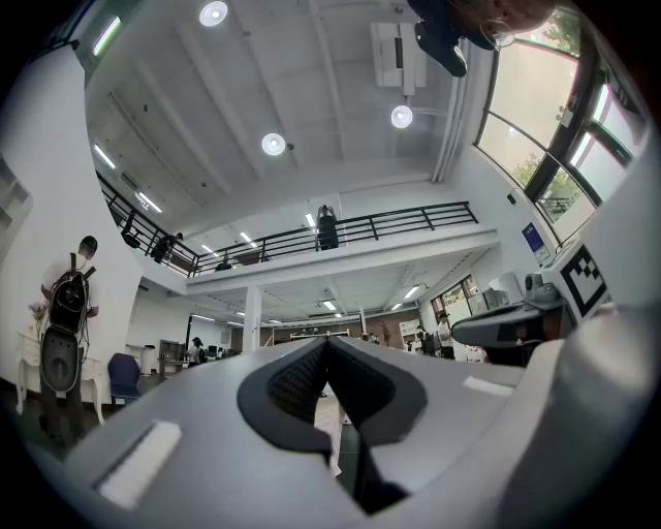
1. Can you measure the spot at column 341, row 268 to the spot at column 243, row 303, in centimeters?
About 425 cm.
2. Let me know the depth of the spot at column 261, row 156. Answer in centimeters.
About 418 cm.
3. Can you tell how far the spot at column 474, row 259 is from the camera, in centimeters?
About 371 cm.
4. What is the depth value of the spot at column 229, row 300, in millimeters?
About 4811 mm.
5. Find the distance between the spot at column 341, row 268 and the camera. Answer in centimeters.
About 297 cm.
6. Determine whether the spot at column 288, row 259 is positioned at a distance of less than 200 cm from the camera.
No.
